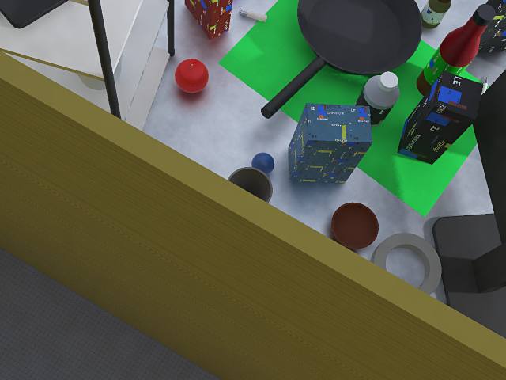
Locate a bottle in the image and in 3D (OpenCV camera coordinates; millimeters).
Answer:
(456, 48), at (339, -235, 1066)

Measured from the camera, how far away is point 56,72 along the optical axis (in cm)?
95.9

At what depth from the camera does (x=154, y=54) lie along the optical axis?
116.4cm

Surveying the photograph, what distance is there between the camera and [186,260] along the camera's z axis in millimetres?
710

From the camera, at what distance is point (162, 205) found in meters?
0.574

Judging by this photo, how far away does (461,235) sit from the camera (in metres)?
1.107

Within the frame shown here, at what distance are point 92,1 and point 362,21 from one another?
72.5 cm

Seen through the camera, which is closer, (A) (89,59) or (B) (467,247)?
(A) (89,59)

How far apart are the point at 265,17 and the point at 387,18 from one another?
0.243m

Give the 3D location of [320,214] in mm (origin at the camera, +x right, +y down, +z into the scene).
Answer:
(116, 42, 1102)

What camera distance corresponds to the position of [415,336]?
518 mm

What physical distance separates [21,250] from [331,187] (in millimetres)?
794

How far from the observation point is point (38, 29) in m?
0.806

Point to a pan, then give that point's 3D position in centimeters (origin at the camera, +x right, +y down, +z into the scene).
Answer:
(353, 39), at (19.3, -28.9, 122.8)

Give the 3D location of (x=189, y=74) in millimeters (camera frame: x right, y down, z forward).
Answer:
(-110, -200, 1106)

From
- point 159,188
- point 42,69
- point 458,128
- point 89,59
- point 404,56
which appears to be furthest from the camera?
point 404,56

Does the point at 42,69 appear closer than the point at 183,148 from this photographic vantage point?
Yes

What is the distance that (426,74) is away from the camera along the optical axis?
116.5cm

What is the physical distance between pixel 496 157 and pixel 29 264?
1.218m
